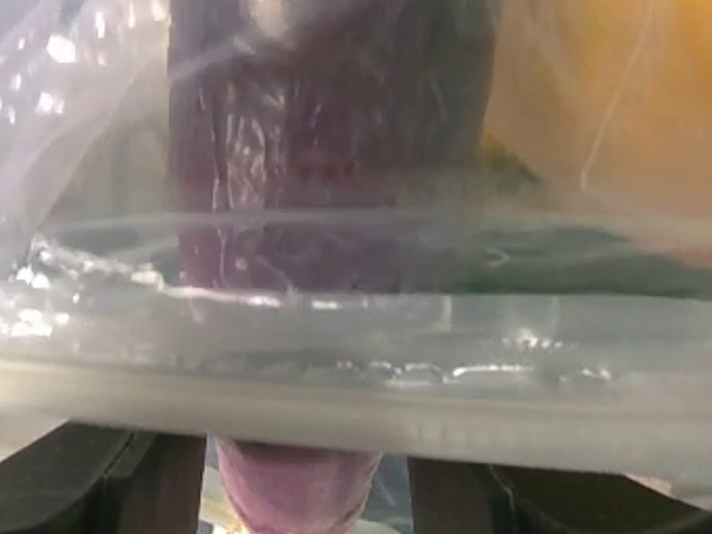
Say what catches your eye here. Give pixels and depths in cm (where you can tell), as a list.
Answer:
- purple eggplant (339,1): 9.2 cm
- whitish zipper (318,401)
- orange fruit (694,1)

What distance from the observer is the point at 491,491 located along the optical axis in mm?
78

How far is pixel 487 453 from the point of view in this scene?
8.8cm

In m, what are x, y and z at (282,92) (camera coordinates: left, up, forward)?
(0.009, 0.021, 0.097)

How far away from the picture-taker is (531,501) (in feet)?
0.237

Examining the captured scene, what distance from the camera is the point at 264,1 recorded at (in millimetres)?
92

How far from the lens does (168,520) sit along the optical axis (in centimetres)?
9.3

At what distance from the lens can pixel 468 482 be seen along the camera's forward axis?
0.084 meters

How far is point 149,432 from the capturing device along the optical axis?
9.4 centimetres

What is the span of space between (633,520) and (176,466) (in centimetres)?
6.9

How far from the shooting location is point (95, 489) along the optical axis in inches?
2.96

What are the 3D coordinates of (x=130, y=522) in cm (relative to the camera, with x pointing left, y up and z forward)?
(2.1, -2.4, 7.6)
